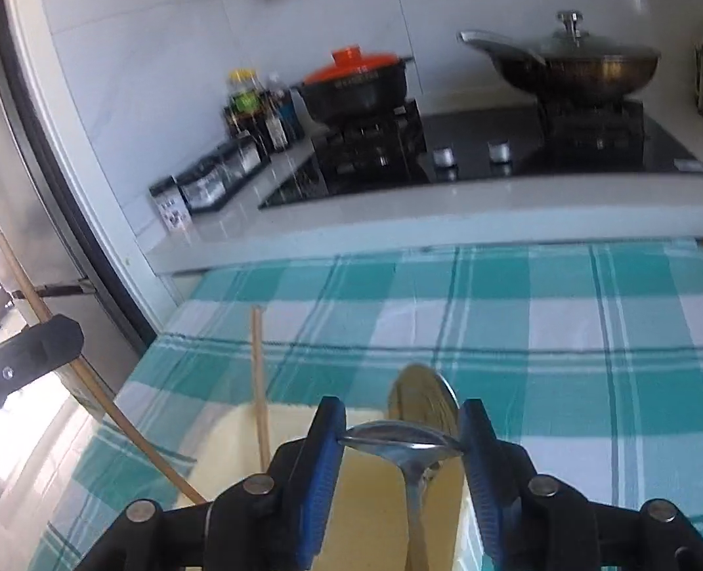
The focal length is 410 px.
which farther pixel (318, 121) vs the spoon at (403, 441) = pixel (318, 121)
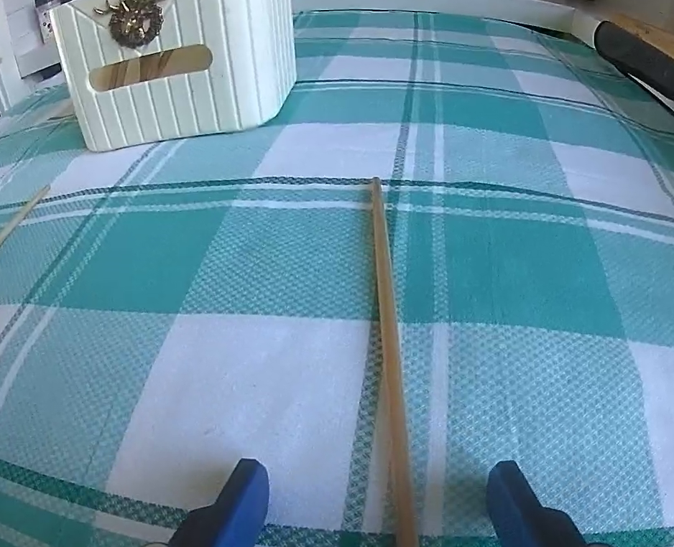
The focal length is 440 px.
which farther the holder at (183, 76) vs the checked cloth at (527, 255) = the holder
